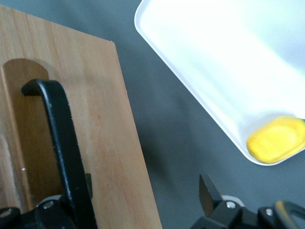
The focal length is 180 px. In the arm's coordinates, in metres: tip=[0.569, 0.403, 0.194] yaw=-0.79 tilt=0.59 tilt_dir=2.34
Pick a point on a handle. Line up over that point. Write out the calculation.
Handle: pixel (57, 129)
Going straight down, the gripper lands at: (215, 131)
Error right in the picture ~ -0.009 m
Error up in the picture ~ 0.052 m
Picture right, in the arm's axes = (cos(yaw), sin(yaw)) = (cos(-0.79), sin(-0.79)) = (0.704, -0.710)
Picture up, in the arm's axes = (-sin(yaw), cos(yaw)) = (0.710, 0.704)
Move = error right * picture right + error up * picture up = -0.009 * (0.704, -0.710) + 0.052 * (0.710, 0.704) = (0.031, 0.043) m
Target = tip + move = (0.569, 0.403) + (0.031, 0.043) = (0.600, 0.446) m
Length of the move = sqrt(0.031**2 + 0.043**2) = 0.053 m
Lined up before moving (within 0.02 m)? 0.053 >= 0.02, so no
